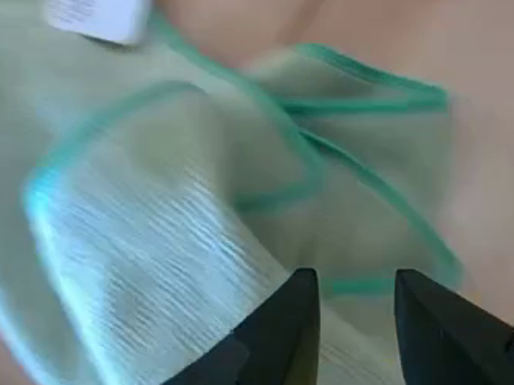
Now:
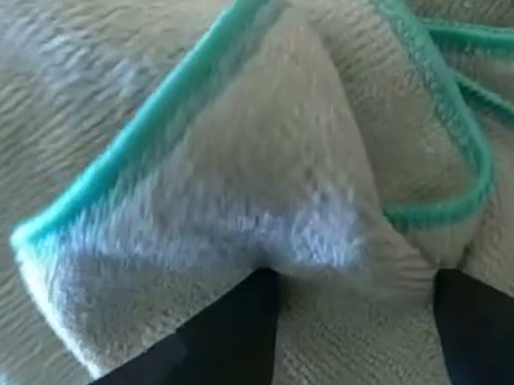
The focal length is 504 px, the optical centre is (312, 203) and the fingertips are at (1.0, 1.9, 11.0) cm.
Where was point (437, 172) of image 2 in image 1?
[290, 175]
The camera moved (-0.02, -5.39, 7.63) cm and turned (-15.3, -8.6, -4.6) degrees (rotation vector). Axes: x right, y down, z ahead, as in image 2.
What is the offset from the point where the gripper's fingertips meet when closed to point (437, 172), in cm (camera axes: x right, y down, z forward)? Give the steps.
In image 1: (290, 175)
Lens distortion: small
Without the rotation = (290, 175) rotated by (15.3, 8.6, 4.6) degrees = (375, 35)
Parallax in y = 35 − 172 = -137 px
Pixels from centre = 35 − 203 = -168 px
Depth = (focal length × move down − pixels from centre × move ahead) / parallax = (504 × (-5.39) − (-168) × 7.63) / (-137) = (-2716.56 − (-1281.84)) / (-137) = -1434.72 / (-137) = 10.5 cm
Right of the camera = (x − centre x) × depth / focal length = (437 − 312) × 10.5 / 504 = 2.6 cm
Down from the camera = (y − centre y) × depth / focal length = (172 − 203) × 10.5 / 504 = -0.6 cm
From the fingertips = (right, down, depth) − fingertips = (2.6, -0.6, 10.5) − (1.0, 1.9, 11.0) = (1.6, -2.5, -0.5) cm
Is that point where the fingertips would close? no
